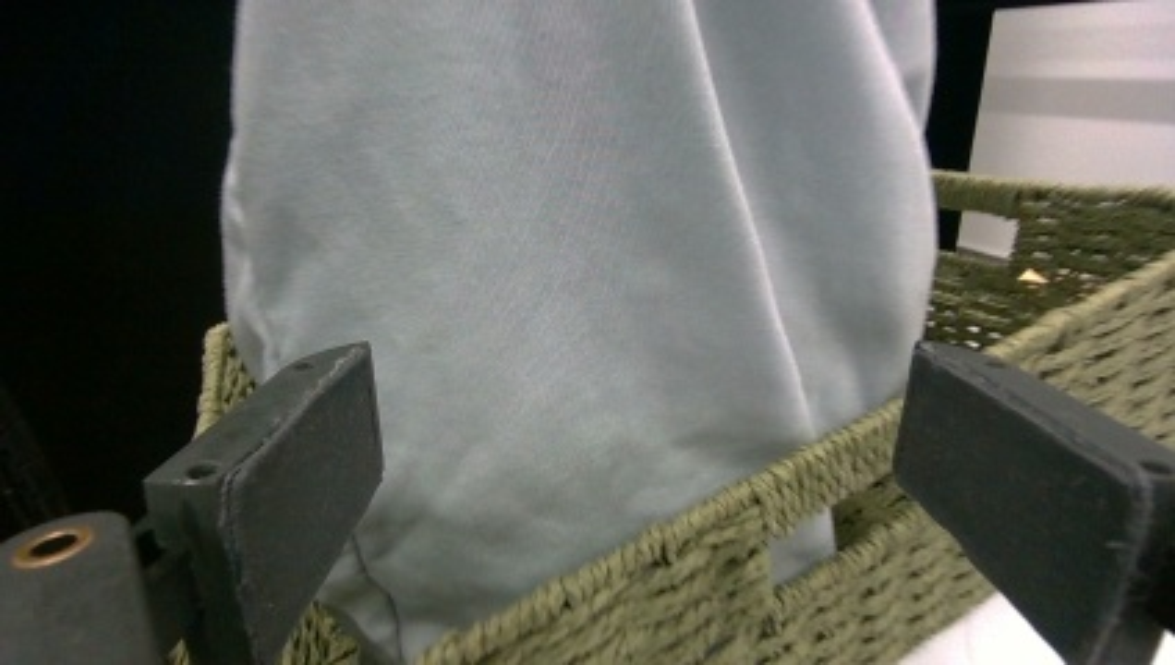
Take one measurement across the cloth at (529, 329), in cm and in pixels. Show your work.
Real size ~ 18.6 cm
Edges: (234, 329), (918, 329)
Apparent size = 918 - 234 = 684 px
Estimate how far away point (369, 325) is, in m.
0.147
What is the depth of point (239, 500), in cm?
6.3
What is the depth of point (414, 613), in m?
0.171
